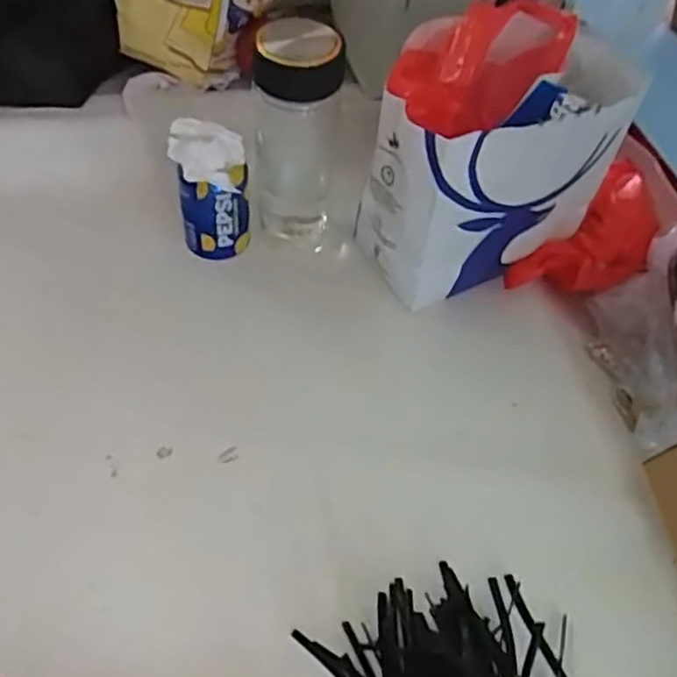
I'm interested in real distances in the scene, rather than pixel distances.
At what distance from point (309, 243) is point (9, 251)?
302 millimetres

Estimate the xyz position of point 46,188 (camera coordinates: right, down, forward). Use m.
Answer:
(-0.305, -0.157, 0.727)

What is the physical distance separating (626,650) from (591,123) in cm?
41.4

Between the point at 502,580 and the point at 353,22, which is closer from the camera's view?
the point at 502,580

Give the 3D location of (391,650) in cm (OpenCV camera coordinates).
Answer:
(3.6, 21.4, 47.6)

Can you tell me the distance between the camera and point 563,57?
61.0 cm

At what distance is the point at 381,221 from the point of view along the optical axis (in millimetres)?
644

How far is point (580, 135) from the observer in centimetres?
57.8

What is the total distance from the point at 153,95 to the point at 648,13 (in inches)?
29.85

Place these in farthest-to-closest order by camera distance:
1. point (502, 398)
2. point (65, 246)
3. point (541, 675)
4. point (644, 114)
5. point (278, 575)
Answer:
point (644, 114) > point (65, 246) > point (502, 398) > point (278, 575) > point (541, 675)

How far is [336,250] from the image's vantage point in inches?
28.71

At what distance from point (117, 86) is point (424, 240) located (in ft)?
1.330

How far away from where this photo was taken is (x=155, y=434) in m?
0.593

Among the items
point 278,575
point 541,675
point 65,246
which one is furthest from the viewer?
point 65,246

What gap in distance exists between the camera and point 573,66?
0.611 metres

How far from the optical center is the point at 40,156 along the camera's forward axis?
0.729m

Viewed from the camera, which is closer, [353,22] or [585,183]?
[585,183]

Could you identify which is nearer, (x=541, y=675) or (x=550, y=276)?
(x=541, y=675)

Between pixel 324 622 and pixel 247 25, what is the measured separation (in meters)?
0.614

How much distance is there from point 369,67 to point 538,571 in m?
0.695

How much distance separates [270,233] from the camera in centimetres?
72.2

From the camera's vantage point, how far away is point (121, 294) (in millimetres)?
690

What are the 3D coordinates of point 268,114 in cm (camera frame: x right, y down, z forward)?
(-7.5, -24.1, 74.5)
